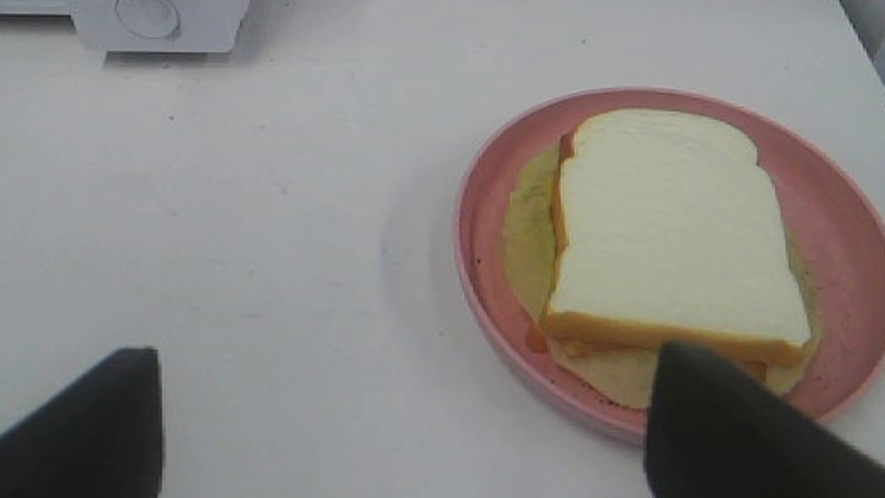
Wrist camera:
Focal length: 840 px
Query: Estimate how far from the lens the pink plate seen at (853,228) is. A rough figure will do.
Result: 42 centimeters
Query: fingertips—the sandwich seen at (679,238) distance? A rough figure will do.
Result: 29 centimeters
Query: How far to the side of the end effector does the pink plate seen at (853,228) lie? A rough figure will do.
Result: right: 23 centimeters
